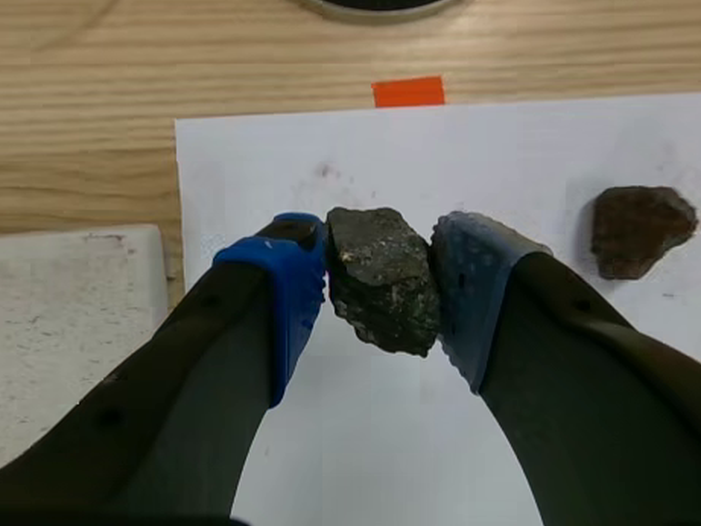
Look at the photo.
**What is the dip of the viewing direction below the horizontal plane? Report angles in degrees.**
84

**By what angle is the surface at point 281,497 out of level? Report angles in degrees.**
1

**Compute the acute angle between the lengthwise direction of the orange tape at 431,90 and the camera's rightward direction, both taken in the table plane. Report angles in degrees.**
4

